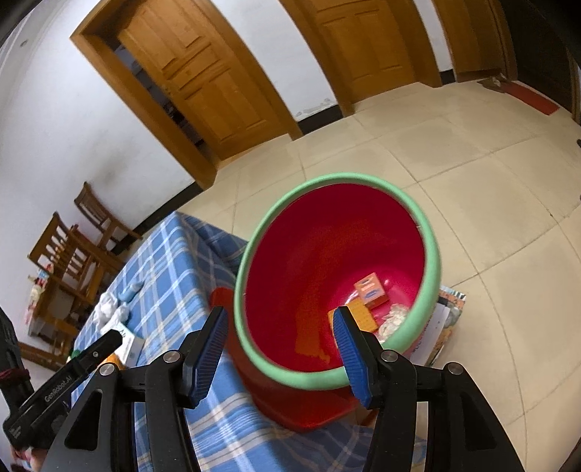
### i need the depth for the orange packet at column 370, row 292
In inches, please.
Depth: 15.4 in.

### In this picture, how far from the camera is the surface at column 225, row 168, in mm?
The camera is 2048 mm from the surface at column 225, row 168.

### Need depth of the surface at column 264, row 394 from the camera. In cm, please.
22.1 cm or so.

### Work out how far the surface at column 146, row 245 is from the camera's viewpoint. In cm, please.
Maybe 46.0 cm.

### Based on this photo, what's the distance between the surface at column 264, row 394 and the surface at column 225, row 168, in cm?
Estimated: 207.8 cm.

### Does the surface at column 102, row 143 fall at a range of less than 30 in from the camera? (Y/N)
N.

